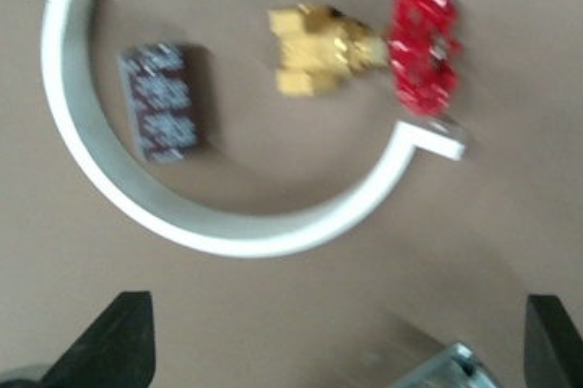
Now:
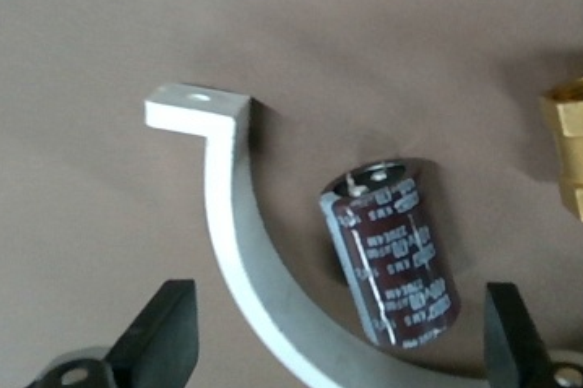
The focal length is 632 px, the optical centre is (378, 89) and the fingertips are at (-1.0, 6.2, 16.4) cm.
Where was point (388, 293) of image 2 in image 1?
[147, 118]
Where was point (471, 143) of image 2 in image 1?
[233, 39]
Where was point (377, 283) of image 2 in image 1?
[142, 111]
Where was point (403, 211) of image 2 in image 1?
[170, 70]
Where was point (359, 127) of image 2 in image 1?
[164, 17]
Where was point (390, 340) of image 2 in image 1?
[148, 154]
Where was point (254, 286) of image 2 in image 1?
[70, 111]
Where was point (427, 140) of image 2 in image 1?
[206, 33]
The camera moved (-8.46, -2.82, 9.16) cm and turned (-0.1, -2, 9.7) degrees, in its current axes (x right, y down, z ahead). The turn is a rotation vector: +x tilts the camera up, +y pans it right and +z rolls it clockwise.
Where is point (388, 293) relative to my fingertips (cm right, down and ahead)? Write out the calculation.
Match in image 1: (147, 118)
Lens distortion: small
With the camera's turn undone = (147, 118) rotated by (0.1, 2, -9.7) degrees = (180, 153)
Disparity in x = 180 − 388 = -208 px
Pixels from centre = 180 − 378 = -198 px
Depth = (focal length × move right − pixels from centre × move ahead) / disparity = (632 × (-8.46) − (-198) × 9.16) / (-208) = (-5346.72 − (-1813.68)) / (-208) = -3533.04 / (-208) = 17.0 cm
Right of the camera = (x − centre x) × depth / focal length = (388 − 378) × 17.0 / 632 = 0.3 cm
Down from the camera = (y − centre y) × depth / focal length = (293 − 89) × 17.0 / 632 = 5.5 cm
From the fingertips = (right, down, depth) − fingertips = (0.3, 5.5, 17.0) − (-1.0, 6.2, 16.4) = (1.3, -0.7, 0.6) cm
Would closing now pinch that exact spot? maybe
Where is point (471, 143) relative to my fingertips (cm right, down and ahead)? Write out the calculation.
Match in image 1: (233, 39)
Lens distortion: small
With the camera's turn undone = (233, 39) rotated by (0.1, 2, -9.7) degrees = (250, 61)
Disparity in x = 250 − 471 = -221 px
Pixels from centre = 250 − 378 = -128 px
Depth = (focal length × move right − pixels from centre × move ahead) / disparity = (632 × (-8.46) − (-128) × 9.16) / (-221) = (-5346.72 − (-1172.48)) / (-221) = -4174.24 / (-221) = 18.9 cm
Right of the camera = (x − centre x) × depth / focal length = (471 − 378) × 18.9 / 632 = 2.8 cm
Down from the camera = (y − centre y) × depth / focal length = (143 − 89) × 18.9 / 632 = 1.6 cm
From the fingertips = (right, down, depth) − fingertips = (2.8, 1.6, 18.9) − (-1.0, 6.2, 16.4) = (3.8, -4.6, 2.5) cm
Would closing now pinch that exact spot? no
